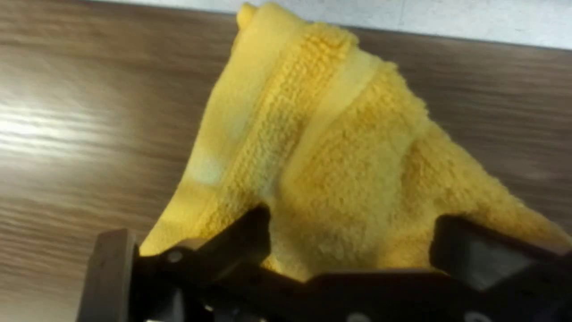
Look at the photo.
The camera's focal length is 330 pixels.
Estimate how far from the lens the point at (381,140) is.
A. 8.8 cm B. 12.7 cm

B. 12.7 cm

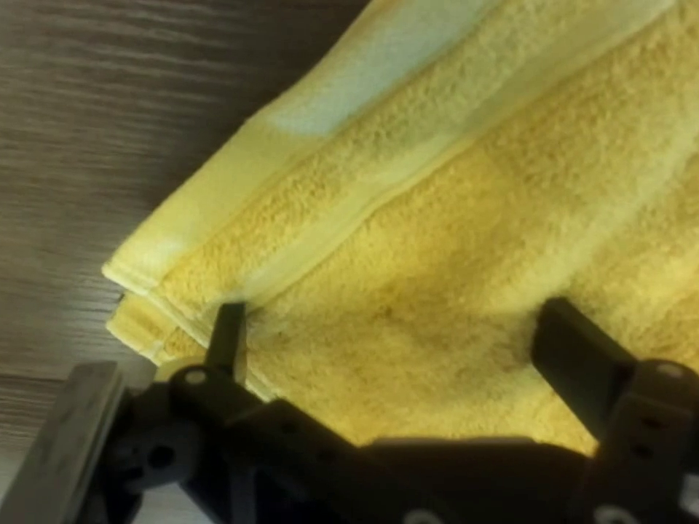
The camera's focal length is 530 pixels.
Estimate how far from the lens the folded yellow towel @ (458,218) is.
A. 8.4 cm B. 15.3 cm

B. 15.3 cm

